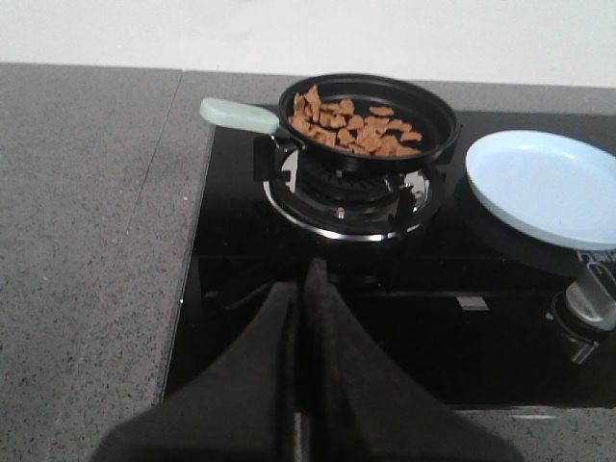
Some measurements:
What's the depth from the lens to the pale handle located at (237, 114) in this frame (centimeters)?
35.6 cm

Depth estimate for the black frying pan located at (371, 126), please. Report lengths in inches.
17.1 in

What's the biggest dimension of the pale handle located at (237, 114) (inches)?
2.5 in

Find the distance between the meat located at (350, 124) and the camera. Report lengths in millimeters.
445 mm

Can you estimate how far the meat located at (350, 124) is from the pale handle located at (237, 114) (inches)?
5.1 in

